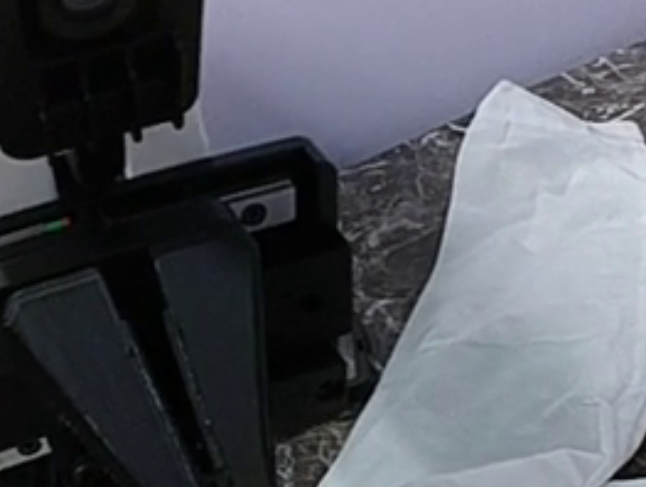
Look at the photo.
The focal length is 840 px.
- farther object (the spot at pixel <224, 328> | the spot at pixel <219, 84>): the spot at pixel <219, 84>
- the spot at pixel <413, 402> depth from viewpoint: 15.4 inches
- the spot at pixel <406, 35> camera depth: 28.1 inches
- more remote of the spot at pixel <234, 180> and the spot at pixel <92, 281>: the spot at pixel <234, 180>
